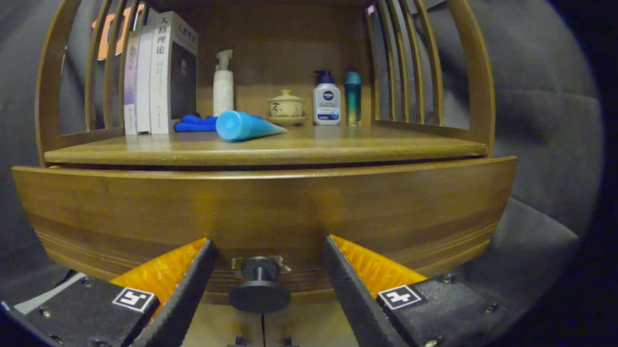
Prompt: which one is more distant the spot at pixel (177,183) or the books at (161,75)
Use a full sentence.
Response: Comparing the books at (161,75) and the spot at pixel (177,183), the more distant object is the books at (161,75).

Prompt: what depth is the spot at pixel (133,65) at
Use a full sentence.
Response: The camera is separated from the spot at pixel (133,65) by 265 millimetres.

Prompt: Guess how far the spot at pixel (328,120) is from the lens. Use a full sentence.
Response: The spot at pixel (328,120) sits 478 millimetres from the camera.

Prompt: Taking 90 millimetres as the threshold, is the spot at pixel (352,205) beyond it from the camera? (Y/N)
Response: Y

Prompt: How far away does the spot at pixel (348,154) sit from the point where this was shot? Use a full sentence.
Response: The spot at pixel (348,154) sits 171 millimetres from the camera.

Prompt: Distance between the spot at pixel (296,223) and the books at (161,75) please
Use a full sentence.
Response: The distance separating the spot at pixel (296,223) and the books at (161,75) is roughly 353 millimetres.

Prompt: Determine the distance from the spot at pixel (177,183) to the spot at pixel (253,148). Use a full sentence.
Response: Measured point to point, the spot at pixel (177,183) and the spot at pixel (253,148) are 64 millimetres apart.

